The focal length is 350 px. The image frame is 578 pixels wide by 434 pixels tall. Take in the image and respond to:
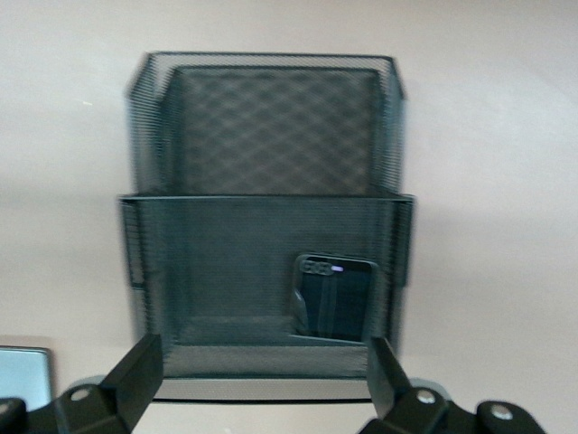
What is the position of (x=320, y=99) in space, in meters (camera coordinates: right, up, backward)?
(0.035, 0.142, -0.420)

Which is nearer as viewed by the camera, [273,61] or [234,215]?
[273,61]

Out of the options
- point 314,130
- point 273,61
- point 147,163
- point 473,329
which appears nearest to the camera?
point 147,163

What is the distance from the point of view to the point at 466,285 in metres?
0.468

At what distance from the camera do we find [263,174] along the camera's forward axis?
0.437m

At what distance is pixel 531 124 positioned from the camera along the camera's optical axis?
0.427 metres

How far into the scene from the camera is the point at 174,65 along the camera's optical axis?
0.399m

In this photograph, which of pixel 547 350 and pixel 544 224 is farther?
pixel 547 350

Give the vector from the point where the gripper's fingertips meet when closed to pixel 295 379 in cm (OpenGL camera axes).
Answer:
(1.5, -10.5, -19.2)

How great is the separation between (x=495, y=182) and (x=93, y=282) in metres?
0.541

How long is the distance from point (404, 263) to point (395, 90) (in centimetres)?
16.4

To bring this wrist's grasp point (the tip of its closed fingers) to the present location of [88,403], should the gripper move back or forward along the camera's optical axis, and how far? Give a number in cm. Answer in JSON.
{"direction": "back", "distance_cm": 6.2}

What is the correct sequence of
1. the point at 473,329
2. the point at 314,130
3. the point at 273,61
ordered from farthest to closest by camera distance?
the point at 473,329, the point at 314,130, the point at 273,61

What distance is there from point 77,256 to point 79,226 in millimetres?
41

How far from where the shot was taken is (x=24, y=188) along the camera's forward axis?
0.440 m

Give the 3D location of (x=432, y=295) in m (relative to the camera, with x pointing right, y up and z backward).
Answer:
(0.190, -0.104, -0.471)

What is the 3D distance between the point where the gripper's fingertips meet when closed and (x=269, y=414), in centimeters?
41.6

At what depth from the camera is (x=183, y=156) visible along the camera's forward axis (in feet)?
1.415

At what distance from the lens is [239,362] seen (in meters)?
0.382

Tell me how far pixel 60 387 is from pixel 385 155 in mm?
546

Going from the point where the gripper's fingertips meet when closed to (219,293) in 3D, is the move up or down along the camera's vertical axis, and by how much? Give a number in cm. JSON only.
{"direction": "down", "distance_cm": 4.0}

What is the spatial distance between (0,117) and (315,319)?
0.446m

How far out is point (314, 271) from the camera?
1.059 ft

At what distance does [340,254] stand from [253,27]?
0.964ft

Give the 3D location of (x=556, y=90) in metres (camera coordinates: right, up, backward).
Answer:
(0.322, 0.154, -0.420)

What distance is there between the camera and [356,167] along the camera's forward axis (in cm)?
43.6

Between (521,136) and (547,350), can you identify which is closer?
(521,136)
